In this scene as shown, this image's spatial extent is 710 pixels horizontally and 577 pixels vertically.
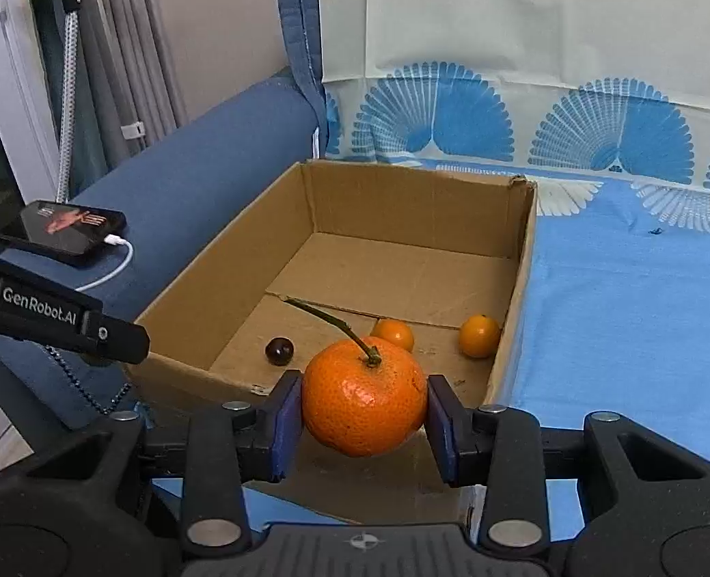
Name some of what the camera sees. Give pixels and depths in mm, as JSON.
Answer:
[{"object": "orange", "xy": [363, 398], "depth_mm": 125}]

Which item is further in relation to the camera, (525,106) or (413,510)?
(525,106)

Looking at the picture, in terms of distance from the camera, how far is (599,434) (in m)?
0.084

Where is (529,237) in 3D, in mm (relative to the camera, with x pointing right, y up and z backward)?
(152, 43, -426)

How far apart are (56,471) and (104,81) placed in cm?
99.7

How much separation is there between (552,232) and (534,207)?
7.57 inches

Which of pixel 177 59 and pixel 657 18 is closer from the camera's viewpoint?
pixel 657 18

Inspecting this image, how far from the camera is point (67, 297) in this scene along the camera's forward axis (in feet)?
0.468

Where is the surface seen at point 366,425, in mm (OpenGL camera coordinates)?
(3, -34, -123)

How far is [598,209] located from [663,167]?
16.0 cm

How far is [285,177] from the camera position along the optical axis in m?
0.576

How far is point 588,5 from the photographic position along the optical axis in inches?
24.34

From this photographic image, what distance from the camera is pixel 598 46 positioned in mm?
641

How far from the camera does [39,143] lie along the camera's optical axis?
41.01 inches

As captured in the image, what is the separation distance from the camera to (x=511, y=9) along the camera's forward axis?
661mm

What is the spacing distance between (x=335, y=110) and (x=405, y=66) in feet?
0.458

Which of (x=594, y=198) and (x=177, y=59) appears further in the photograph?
(x=177, y=59)

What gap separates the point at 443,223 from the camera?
22.74 inches
